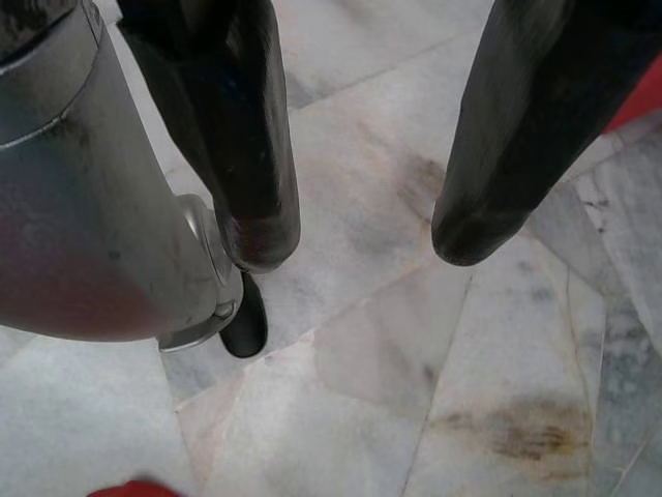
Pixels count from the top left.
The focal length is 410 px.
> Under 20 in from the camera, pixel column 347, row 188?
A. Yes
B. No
B
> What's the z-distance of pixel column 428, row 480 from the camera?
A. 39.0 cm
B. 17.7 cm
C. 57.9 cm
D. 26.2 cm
C
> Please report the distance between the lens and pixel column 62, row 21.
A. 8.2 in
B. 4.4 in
B
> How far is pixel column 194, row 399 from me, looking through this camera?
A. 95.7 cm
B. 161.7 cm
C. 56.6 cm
C
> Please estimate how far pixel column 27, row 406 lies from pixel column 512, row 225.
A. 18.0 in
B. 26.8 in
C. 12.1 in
B
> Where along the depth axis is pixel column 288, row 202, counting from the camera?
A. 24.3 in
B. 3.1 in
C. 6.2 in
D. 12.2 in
B
